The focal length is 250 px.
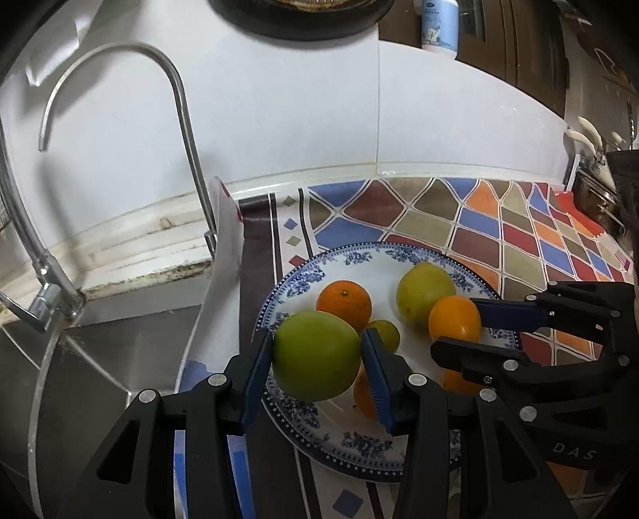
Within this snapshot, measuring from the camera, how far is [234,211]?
0.272m

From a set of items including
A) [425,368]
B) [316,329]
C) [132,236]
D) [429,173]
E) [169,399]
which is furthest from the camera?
[429,173]

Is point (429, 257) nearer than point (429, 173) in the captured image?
Yes

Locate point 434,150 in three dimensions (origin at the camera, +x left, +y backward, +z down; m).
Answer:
(-0.188, -0.326, -0.193)

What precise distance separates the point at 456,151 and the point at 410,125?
0.109m

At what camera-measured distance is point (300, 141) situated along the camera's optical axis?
0.282m

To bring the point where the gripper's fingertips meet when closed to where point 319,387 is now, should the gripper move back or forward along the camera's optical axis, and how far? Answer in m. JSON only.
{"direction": "back", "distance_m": 0.029}

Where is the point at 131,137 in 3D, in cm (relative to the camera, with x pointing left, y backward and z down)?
(23.3, -21.0, -16.8)

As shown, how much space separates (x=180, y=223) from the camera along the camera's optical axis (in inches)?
11.56

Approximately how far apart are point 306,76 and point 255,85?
6.1 cm

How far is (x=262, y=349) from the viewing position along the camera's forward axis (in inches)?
3.90

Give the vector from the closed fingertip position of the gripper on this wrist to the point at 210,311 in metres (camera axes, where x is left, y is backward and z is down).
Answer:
(0.083, -0.048, -0.003)

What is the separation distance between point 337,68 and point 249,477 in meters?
0.404

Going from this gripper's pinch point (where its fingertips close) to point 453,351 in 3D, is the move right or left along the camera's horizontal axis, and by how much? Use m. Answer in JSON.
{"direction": "right", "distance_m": 0.070}

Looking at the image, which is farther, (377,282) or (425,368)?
(377,282)

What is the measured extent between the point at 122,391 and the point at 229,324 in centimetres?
14.2

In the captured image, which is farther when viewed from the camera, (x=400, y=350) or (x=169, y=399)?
(x=400, y=350)

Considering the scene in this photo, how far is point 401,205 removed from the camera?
0.336 m

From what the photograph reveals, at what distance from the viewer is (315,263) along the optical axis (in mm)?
238

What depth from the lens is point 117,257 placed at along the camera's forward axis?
28.5 centimetres

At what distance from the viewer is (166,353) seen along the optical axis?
20.2cm

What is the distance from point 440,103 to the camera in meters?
0.273

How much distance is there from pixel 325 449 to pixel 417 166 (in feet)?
1.245

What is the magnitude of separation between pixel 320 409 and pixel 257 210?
0.242m

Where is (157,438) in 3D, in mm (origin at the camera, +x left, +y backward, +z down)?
(46, -47, 49)

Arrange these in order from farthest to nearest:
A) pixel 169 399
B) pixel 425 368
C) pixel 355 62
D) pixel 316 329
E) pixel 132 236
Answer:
pixel 132 236 > pixel 355 62 > pixel 425 368 > pixel 316 329 > pixel 169 399

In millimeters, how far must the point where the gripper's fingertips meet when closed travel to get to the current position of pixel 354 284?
62
